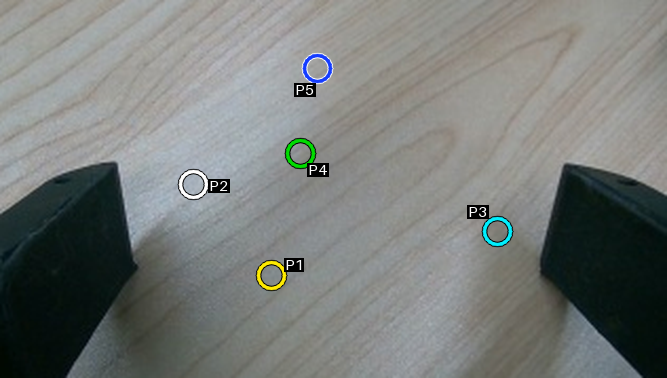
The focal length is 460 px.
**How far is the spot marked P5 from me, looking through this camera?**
12 cm

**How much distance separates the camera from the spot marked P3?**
10 cm

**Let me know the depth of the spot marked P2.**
10 cm

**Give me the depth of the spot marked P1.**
10 cm

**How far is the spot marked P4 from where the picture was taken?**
11 cm

